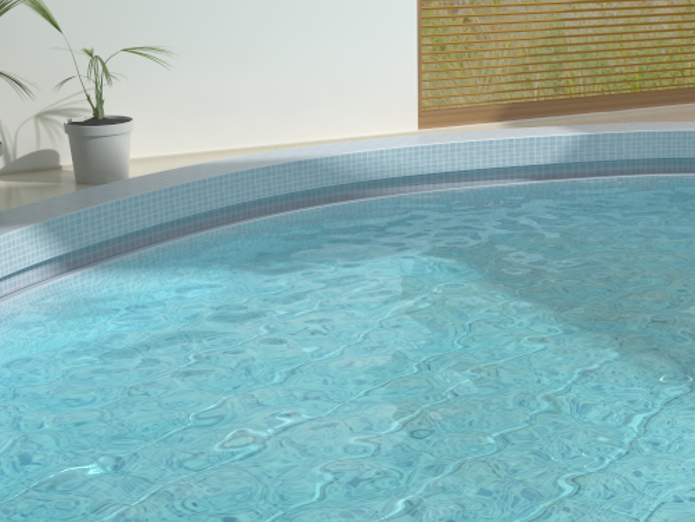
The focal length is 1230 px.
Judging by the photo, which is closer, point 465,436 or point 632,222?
point 465,436

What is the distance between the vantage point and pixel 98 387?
5.10 meters

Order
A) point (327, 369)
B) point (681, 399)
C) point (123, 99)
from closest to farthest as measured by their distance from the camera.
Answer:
point (681, 399) → point (327, 369) → point (123, 99)

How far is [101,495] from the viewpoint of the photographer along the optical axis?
417 centimetres

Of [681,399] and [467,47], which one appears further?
[467,47]

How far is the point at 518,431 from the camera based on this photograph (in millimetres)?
4535

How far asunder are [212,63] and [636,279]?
136 inches

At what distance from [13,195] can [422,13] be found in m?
10.1

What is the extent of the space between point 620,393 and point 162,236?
335 cm

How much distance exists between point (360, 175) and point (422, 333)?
267 centimetres

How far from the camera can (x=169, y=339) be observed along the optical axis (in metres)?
5.62

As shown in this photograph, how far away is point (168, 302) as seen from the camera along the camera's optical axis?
6154 millimetres

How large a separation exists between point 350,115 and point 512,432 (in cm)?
467

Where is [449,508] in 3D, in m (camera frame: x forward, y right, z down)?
(3.98, 0.33, 0.79)

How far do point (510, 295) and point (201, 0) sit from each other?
333 centimetres

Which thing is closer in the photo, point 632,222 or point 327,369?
point 327,369

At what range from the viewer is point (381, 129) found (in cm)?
898

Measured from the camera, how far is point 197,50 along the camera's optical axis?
27.1 ft

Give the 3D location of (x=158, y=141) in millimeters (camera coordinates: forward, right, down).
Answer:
(8306, -1254, -798)

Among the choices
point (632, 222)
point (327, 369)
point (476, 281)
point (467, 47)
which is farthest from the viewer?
point (467, 47)

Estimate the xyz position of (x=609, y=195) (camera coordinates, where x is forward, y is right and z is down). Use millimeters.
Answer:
(8166, 1769, -436)

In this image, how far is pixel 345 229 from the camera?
7.46 m

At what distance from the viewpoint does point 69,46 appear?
7.91m
